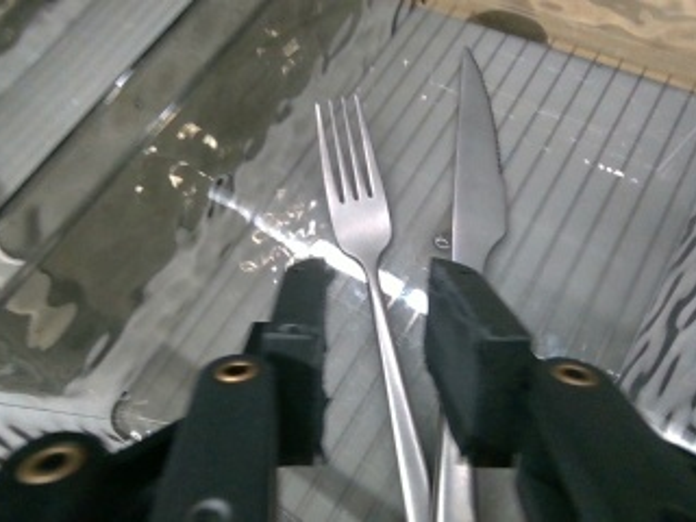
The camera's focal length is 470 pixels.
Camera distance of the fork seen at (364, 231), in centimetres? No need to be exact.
19 cm.

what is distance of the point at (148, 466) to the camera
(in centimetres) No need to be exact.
6 cm.

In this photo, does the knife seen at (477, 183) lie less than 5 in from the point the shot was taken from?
No.

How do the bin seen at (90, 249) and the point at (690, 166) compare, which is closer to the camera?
The bin seen at (90, 249).

